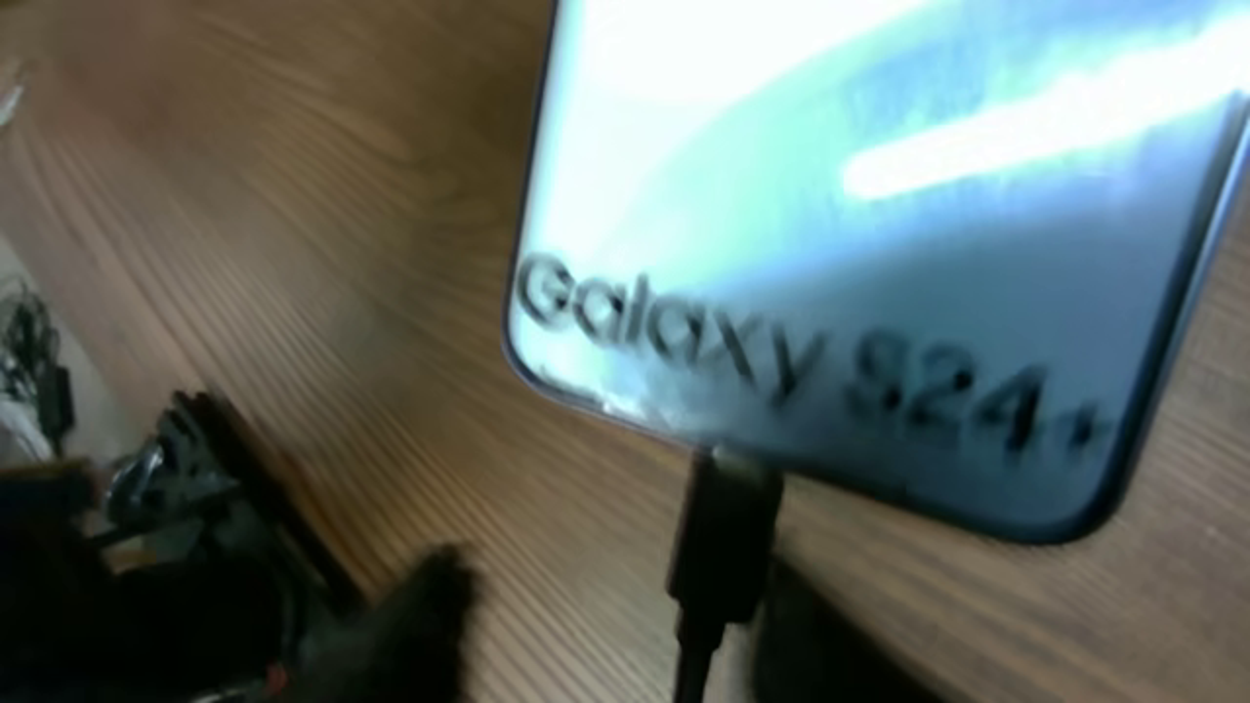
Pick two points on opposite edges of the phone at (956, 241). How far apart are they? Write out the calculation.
Real span ≈ 7.3 cm
Edges: (530, 171), (1198, 282)
Span in pixels = √((1198 − 530)² + (282 − 171)²) = 677 px
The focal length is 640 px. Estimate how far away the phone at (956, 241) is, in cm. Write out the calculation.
Distance from the camera = focal length × real span / span in pixels = 640 × 7.3 / 677 = 6.9 cm
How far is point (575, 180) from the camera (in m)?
0.081
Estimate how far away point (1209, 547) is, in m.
0.197
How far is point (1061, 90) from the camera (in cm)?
6.1
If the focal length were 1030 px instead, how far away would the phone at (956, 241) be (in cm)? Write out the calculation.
Distance from the camera = focal length × real span / span in pixels = 1030 × 7.3 / 677 = 11.1 cm
